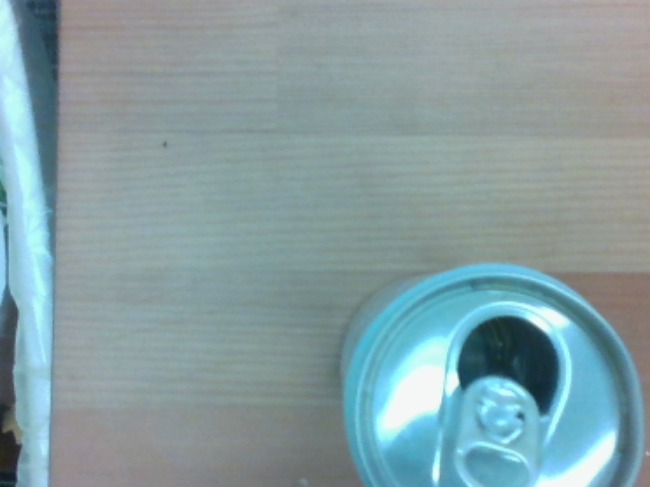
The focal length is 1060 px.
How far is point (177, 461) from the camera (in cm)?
33.3
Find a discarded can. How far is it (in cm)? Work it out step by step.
Pixel: (494, 410)
Opposite edges: (345, 426), (641, 406)
Size in pixels = sqrt((641 - 345)^2 + (426 - 406)^2) = 297 px
Actual size ≈ 5.6 cm
Depth = focal length * actual size / size in pixels = 1060 * 5.6 / 297 = 20.0 cm
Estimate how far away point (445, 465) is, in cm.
19.4
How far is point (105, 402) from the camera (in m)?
0.334
